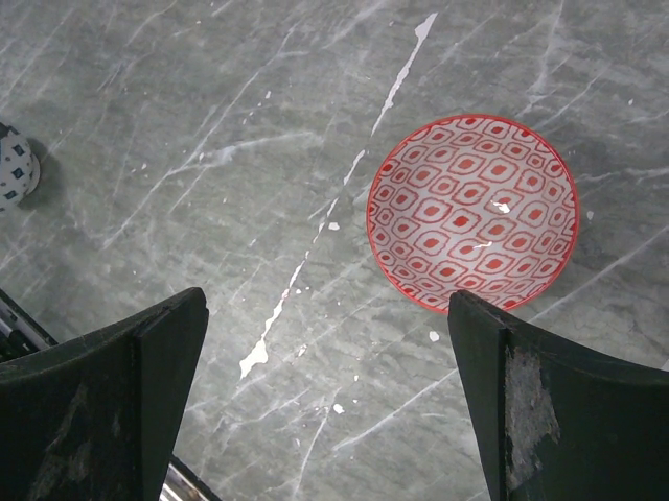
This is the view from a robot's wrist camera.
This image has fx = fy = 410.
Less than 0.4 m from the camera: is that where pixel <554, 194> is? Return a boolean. True
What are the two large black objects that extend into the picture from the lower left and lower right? They are the fingers of the gripper.
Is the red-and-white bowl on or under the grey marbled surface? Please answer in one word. On
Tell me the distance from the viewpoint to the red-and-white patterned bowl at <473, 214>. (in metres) 0.280 m.
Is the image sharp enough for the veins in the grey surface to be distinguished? Yes, the image is sharp enough for the pale veins to be clearly distinguished.
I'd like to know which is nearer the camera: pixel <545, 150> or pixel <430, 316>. Pixel <545, 150>.
